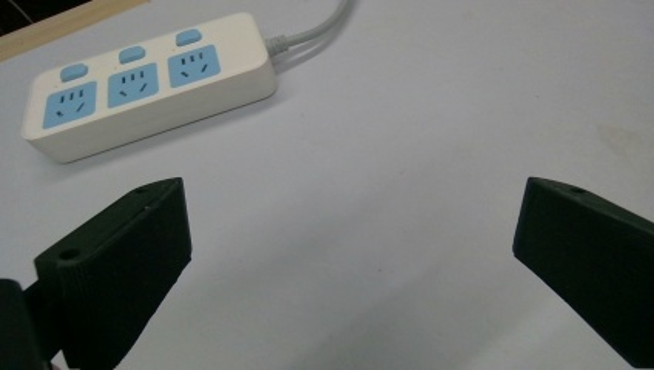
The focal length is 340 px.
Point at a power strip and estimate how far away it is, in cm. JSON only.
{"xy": [110, 99], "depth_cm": 21.6}
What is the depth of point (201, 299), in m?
0.173
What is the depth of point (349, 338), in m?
0.157
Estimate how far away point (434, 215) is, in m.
0.183
